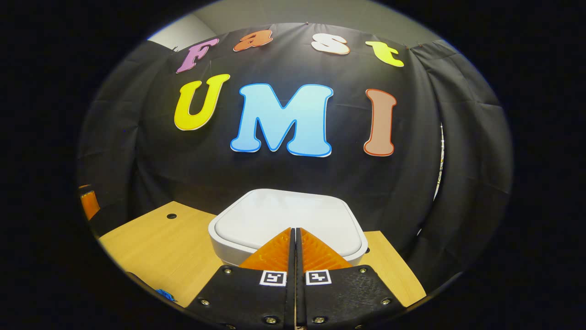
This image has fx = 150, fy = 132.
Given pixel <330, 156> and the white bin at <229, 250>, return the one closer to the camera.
The white bin at <229, 250>.
